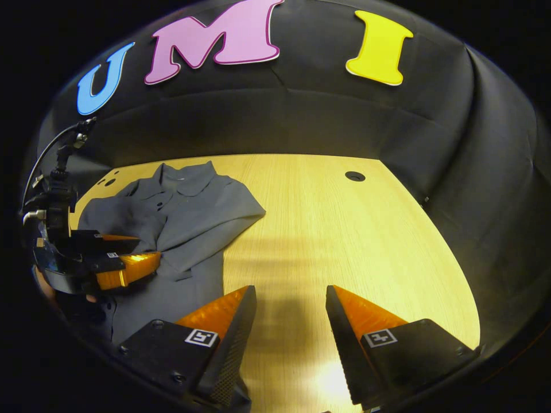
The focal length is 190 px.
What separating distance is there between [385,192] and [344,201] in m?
0.127

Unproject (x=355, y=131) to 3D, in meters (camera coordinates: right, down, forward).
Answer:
(0.228, -0.252, 0.458)

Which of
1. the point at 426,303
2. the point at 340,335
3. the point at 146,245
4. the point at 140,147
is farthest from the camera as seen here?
the point at 140,147

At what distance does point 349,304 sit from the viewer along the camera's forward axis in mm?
101

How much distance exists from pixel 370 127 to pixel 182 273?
58.9 cm

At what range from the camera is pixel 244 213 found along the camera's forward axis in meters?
0.287

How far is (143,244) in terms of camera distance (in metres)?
0.245

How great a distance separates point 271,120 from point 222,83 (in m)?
0.179

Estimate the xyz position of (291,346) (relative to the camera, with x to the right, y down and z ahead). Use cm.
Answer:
(1.3, 17.4, 14.7)

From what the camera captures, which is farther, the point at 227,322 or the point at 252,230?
the point at 252,230

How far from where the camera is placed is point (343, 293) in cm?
11.9

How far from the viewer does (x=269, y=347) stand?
0.146 meters

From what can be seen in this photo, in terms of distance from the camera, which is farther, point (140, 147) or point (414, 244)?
point (140, 147)

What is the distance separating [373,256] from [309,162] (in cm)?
35.9

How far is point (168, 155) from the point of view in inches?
21.62

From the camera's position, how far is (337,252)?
0.840ft

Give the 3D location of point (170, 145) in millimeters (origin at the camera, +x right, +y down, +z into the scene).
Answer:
(-354, -229, 512)

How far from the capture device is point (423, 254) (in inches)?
9.12

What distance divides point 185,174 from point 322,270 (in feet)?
1.435

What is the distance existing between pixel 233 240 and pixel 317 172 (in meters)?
0.300

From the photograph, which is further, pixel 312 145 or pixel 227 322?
pixel 312 145

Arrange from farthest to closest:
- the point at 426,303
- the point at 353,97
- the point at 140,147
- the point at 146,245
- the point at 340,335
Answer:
the point at 140,147
the point at 353,97
the point at 146,245
the point at 426,303
the point at 340,335

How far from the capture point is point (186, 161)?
1.794ft
